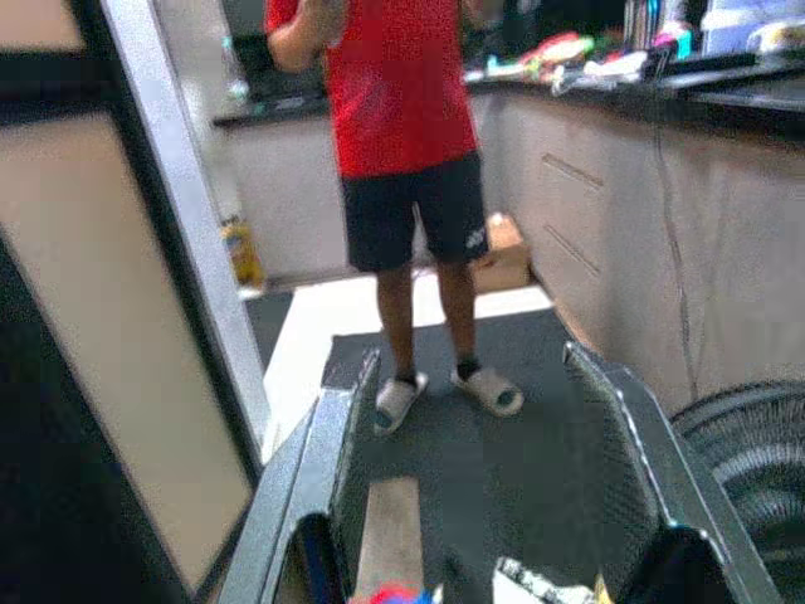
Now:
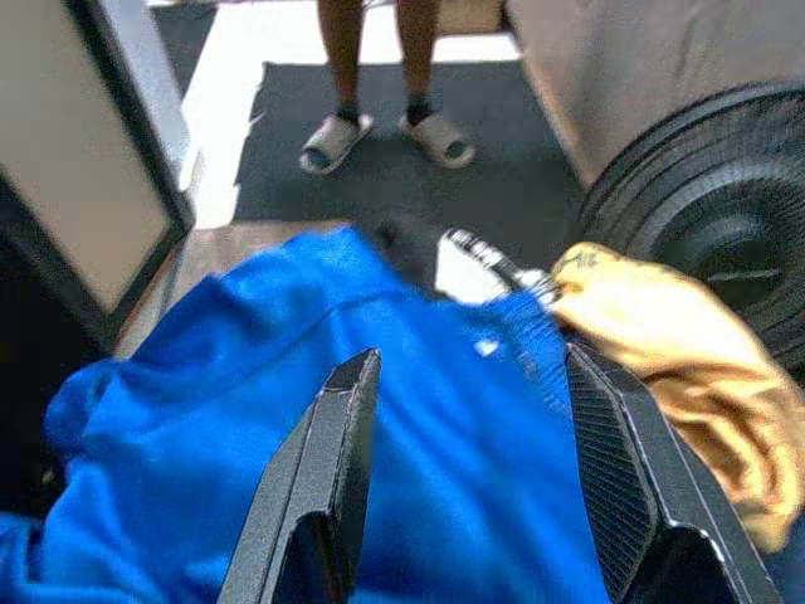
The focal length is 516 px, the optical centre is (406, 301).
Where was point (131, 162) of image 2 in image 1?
[227, 447]
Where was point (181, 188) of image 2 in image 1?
[263, 461]
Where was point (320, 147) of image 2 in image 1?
[382, 410]
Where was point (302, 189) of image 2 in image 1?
[369, 450]
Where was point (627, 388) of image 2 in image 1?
on the gripper
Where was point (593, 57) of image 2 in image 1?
[613, 311]
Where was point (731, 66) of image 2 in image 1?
[730, 329]
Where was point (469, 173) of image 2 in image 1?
[520, 417]
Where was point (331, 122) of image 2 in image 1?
[391, 386]
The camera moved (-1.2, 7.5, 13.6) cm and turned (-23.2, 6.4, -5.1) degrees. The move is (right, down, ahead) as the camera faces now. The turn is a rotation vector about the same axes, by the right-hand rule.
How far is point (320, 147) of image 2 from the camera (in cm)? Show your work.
Same point in image 1: (382, 410)
Lens distortion: small
With the camera's turn undone = (382, 410) rotated by (23.2, -6.4, 5.1) degrees = (323, 193)
Disparity in y = 193 - 147 = 46 px
Pixels from centre = 193 - 301 = -108 px
Depth = (focal length * move down - pixels from centre * move ahead) / disparity = (516 * 7.5 - (-108) * 13.6) / 46 = (3870 - (-1468.8)) / 46 = 5338.8 / 46 = 116.1 cm
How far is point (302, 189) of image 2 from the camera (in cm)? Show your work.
Same point in image 1: (369, 450)
Lens distortion: small
With the camera's turn undone = (369, 450) rotated by (23.2, -6.4, 5.1) degrees = (308, 231)
Disparity in y = 231 - 189 = 42 px
Pixels from centre = 231 - 301 = -70 px
Depth = (focal length * move down - pixels from centre * move ahead) / disparity = (516 * 7.5 - (-70) * 13.6) / 42 = (3870 - (-952)) / 42 = 4822 / 42 = 114.8 cm
